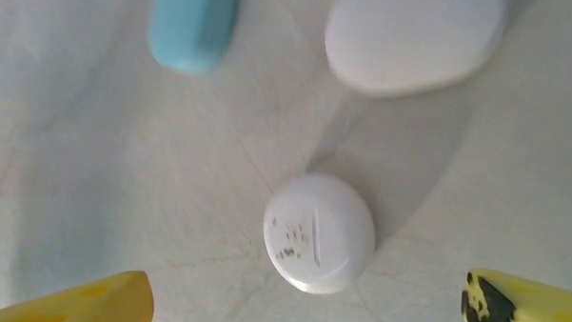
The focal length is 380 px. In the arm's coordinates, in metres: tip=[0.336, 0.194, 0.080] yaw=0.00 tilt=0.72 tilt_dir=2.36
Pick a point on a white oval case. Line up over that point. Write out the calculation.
White oval case: pixel (416, 19)
Spot straight below the gripper: (395, 238)
Gap right in the image ≈ 0.019 m
Gap up in the image ≈ 0.076 m
Image right, in the arm's axes = (cos(yaw), sin(yaw)) = (cos(0.00), sin(0.00)) = (1.000, 0.000)
Image up, in the arm's axes = (-sin(yaw), cos(yaw)) = (0.000, 1.000)
Move = gap right × image right + gap up × image up = 0.019 × (1.000, 0.000) + 0.076 × (0.000, 1.000) = (0.019, 0.076) m
Goal = tip + move = (0.336, 0.194) + (0.019, 0.076) = (0.355, 0.270) m
Distance to move = √(0.019² + 0.076²) = 0.078 m
Lined up to begin with (within 0.02 m)? 0.078 ≥ 0.02, so no
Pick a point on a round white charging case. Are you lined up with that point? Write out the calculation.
Round white charging case: pixel (319, 231)
Spot straight below the gripper: (395, 238)
Gap right in the image ≈ -0.024 m
Gap up in the image ≈ 0.004 m
Image right, in the arm's axes = (cos(yaw), sin(yaw)) = (cos(0.00), sin(0.00)) = (1.000, 0.000)
Image up, in the arm's axes = (-sin(yaw), cos(yaw)) = (0.000, 1.000)
Move = gap right × image right + gap up × image up = -0.024 × (1.000, 0.000) + 0.004 × (0.000, 1.000) = (-0.024, 0.004) m
Goal = tip + move = (0.336, 0.194) + (-0.024, 0.004) = (0.312, 0.198) m
Distance to move = √((-0.024)² + 0.004²) = 0.024 m
Lined up (within 0.02 m)? 0.024 ≥ 0.02, so no
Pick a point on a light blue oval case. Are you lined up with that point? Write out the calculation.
Light blue oval case: pixel (192, 10)
Spot straight below the gripper: (395, 238)
Gap right in the image ≈ -0.086 m
Gap up in the image ≈ 0.104 m
Image right, in the arm's axes = (cos(yaw), sin(yaw)) = (cos(0.00), sin(0.00)) = (1.000, 0.000)
Image up, in the arm's axes = (-sin(yaw), cos(yaw)) = (0.000, 1.000)
Move = gap right × image right + gap up × image up = -0.086 × (1.000, 0.000) + 0.104 × (0.000, 1.000) = (-0.086, 0.104) m
Goal = tip + move = (0.336, 0.194) + (-0.086, 0.104) = (0.250, 0.298) m
Distance to move = √((-0.086)² + 0.104²) = 0.135 m
Lined up (within 0.02 m)? 0.135 ≥ 0.02, so no
